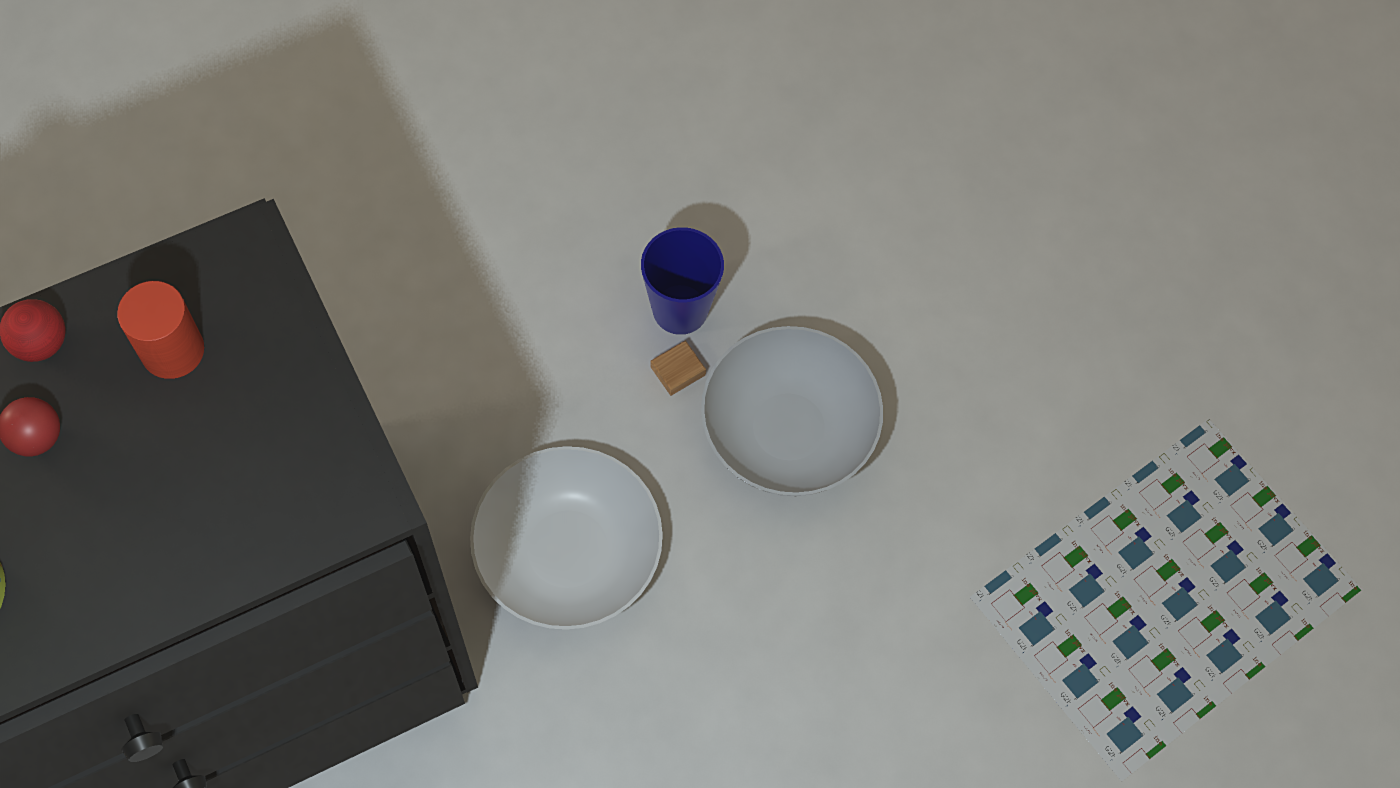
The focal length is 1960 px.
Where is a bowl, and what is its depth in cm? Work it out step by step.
Position in the image: (566, 537)
Endpoints: (481, 580), (651, 495)
Size in the image = sqrt((651 - 481)^2 + (580 - 495)^2) = 190 px
Real size: about 17.2 cm
Depth = focal length * real size / size in the image = 1960 * 17.2 / 190 = 177.4 cm
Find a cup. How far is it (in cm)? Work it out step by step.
Position in the image: (681, 276)
Endpoints: (672, 228), (699, 327)
Size in the image = sqrt((699 - 672)^2 + (327 - 228)^2) = 103 px
Real size: about 9.8 cm
Depth = focal length * real size / size in the image = 1960 * 9.8 / 103 = 186.5 cm
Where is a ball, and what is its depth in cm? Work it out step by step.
Position in the image: (32, 330)
Endpoints: (32, 299), (32, 361)
Size in the image = 361 - 299 = 62 px
Real size: about 4.2 cm
Depth = focal length * real size / size in the image = 1960 * 4.2 / 62 = 132.8 cm
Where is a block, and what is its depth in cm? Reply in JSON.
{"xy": [678, 368], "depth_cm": 184.9}
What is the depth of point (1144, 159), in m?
1.970
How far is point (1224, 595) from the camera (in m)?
1.799
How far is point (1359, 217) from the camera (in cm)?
195.2
